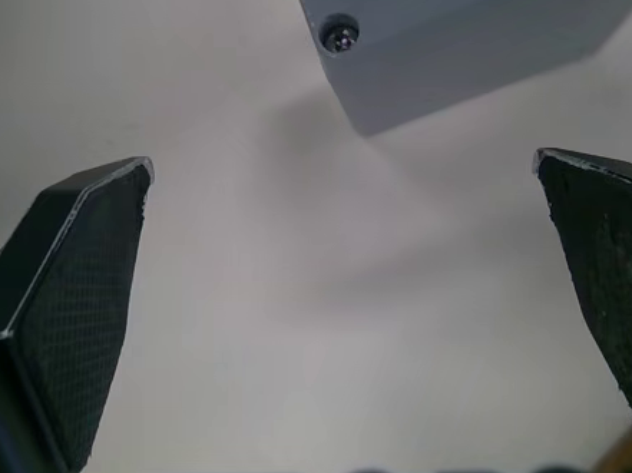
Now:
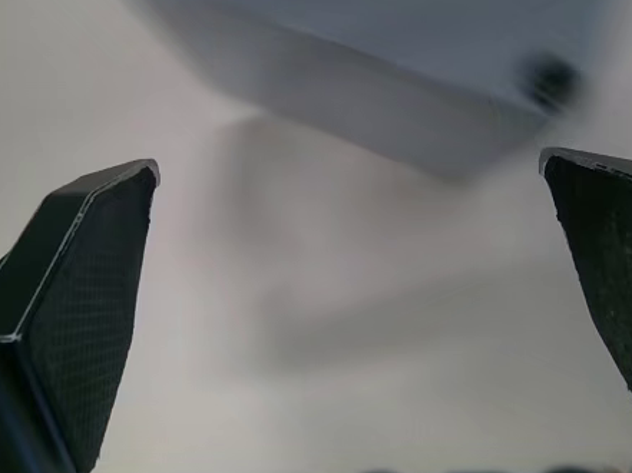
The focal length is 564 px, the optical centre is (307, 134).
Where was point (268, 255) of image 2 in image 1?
[352, 196]
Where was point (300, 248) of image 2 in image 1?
[378, 187]
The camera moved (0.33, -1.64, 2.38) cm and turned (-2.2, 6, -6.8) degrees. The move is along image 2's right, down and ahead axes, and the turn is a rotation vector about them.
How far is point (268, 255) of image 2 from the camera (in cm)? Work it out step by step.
In image 1: (352, 196)
Lens distortion: small
Corrected for the turn = (352, 196) rotated by (2.2, -6, 6.8) degrees = (287, 175)
Disparity in y = 175 − 255 = -80 px
Pixels from centre = 175 − 134 = 41 px
Depth = (focal length × move down − pixels from centre × move ahead) ÷ disparity = (564 × (-1.64) − 41 × 2.38) ÷ (-80) = (-924.96 − 97.58) ÷ (-80) = -1022.54 ÷ (-80) = 12.8 cm
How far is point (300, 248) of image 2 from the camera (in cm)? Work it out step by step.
In image 1: (378, 187)
Lens distortion: small
Corrected for the turn = (378, 187) rotated by (2.2, -6, 6.8) degrees = (313, 169)
Disparity in y = 169 − 248 = -79 px
Pixels from centre = 169 − 134 = 35 px
Depth = (focal length × move down − pixels from centre × move ahead) ÷ disparity = (564 × (-1.64) − 35 × 2.38) ÷ (-79) = (-924.96 − 83.3) ÷ (-79) = -1008.26 ÷ (-79) = 12.8 cm
